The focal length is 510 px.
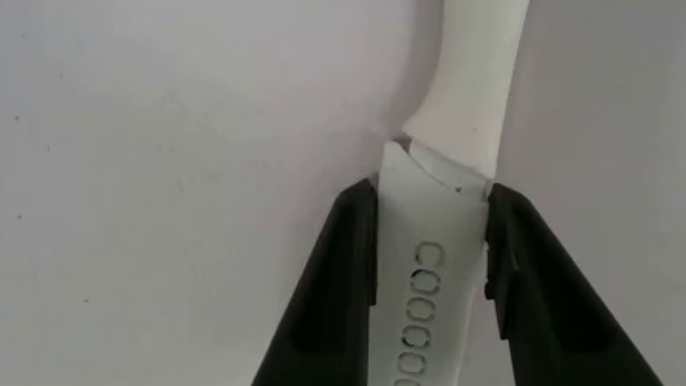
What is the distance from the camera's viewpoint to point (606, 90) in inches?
5.26

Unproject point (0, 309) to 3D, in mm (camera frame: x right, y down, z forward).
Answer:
(-95, 33, 150)

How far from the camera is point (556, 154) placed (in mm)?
137

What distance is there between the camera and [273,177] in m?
0.140

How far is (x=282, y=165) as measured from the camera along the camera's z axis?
0.458 feet

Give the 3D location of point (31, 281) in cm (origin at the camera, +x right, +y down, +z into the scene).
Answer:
(-8.5, 2.5, 14.8)

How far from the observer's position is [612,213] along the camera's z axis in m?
0.139

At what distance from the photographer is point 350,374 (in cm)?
7.3

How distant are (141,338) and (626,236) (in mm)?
144

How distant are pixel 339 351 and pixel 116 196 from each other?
91 millimetres

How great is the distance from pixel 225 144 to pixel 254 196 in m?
0.016

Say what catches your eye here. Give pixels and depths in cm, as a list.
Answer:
- knife (423, 323): 12.7 cm

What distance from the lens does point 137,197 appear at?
143 mm

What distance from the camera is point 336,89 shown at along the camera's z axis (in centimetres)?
13.5

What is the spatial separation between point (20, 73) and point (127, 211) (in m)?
0.043
